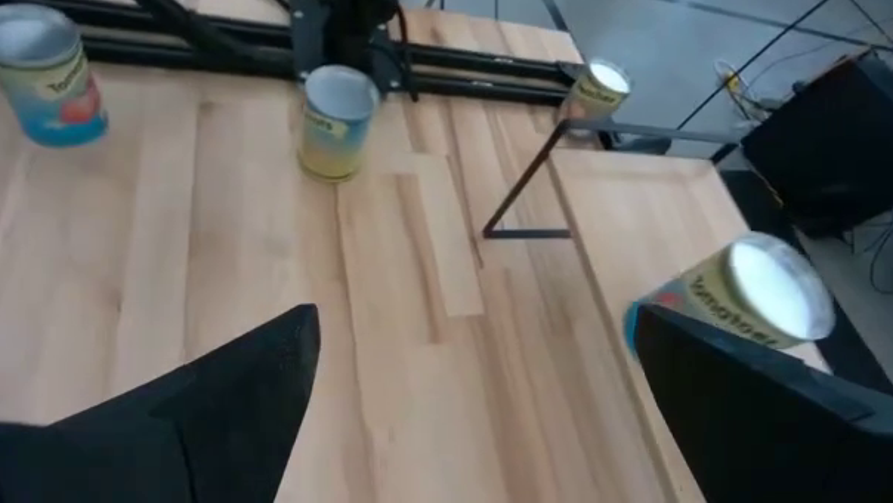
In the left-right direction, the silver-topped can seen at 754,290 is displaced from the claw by 0.164m right.
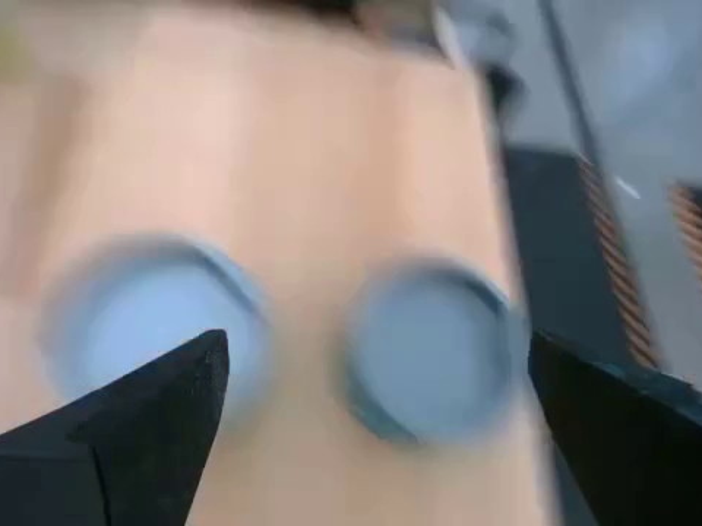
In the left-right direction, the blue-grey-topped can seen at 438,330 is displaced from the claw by 0.024m right.
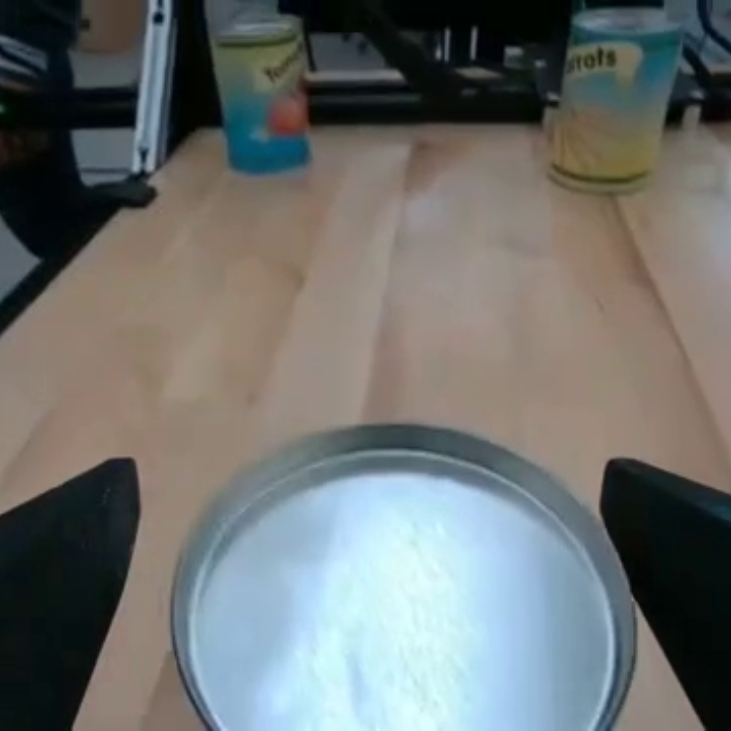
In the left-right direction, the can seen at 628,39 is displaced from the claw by 0.166m right.
